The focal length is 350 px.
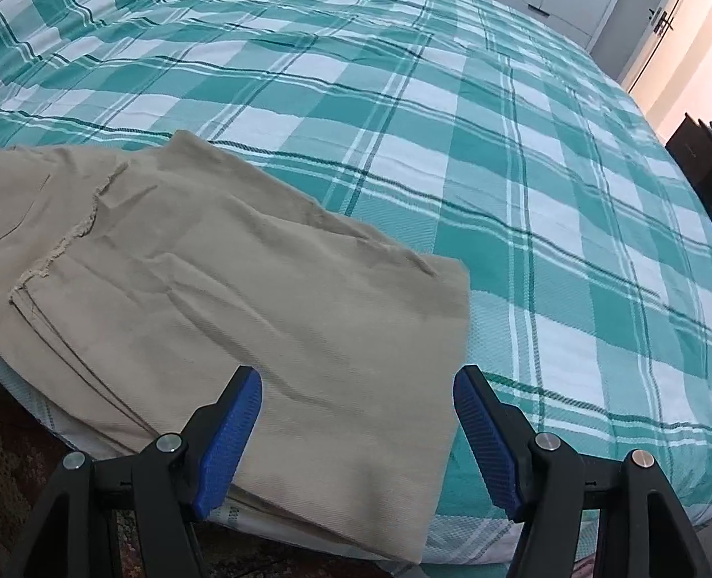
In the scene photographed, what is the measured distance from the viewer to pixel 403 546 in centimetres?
15.2

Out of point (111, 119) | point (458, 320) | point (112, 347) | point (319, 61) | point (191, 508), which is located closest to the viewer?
point (191, 508)

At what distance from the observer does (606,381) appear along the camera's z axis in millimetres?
255

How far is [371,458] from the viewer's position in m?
0.19

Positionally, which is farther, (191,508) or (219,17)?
(219,17)

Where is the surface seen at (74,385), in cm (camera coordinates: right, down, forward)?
(-16.8, 5.9, 15.4)

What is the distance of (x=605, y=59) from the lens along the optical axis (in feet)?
5.71

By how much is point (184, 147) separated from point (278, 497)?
0.988 ft

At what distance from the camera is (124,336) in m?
0.19

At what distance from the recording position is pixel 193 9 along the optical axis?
54.9 cm

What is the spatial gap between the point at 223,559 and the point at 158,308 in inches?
24.42

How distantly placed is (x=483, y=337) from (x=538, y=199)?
0.23m

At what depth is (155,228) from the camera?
0.24m

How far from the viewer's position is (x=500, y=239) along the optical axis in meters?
0.33

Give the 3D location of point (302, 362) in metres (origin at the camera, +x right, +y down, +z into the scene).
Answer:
(-0.033, 0.046, 0.213)

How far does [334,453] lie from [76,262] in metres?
0.23

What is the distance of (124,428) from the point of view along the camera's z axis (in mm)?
154

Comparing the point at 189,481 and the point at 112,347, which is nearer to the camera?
the point at 189,481

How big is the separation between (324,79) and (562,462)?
0.52m

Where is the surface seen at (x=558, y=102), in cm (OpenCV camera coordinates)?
(43.4, -39.4, 58.3)

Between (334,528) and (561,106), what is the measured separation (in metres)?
0.79

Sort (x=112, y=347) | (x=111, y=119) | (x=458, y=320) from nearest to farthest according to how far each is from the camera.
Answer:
(x=112, y=347), (x=458, y=320), (x=111, y=119)
